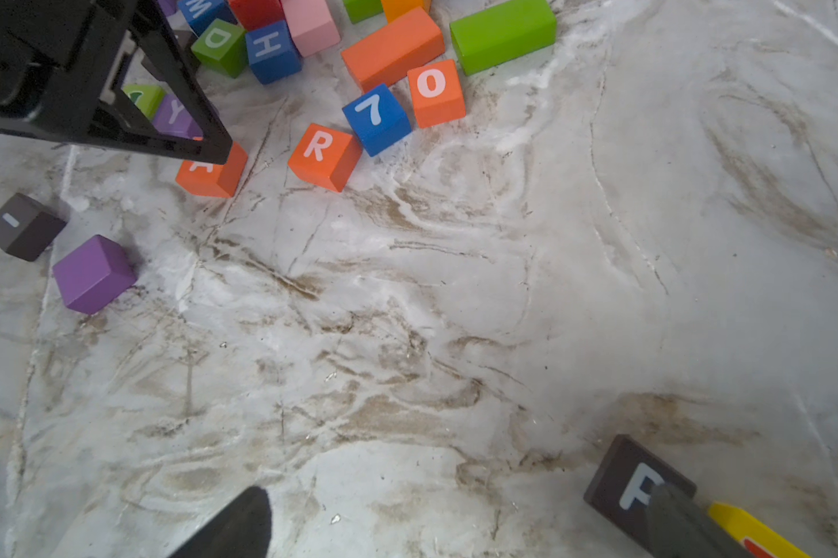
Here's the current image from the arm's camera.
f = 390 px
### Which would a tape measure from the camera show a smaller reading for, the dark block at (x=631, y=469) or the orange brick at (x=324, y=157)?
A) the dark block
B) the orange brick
A

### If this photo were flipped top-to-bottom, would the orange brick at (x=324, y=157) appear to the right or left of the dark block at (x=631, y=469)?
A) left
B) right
A

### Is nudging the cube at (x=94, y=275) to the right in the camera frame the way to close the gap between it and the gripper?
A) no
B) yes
B

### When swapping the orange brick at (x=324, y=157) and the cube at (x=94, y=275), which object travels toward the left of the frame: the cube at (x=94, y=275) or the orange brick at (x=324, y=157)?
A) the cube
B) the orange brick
B

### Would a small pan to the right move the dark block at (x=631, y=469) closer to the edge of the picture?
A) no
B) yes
A

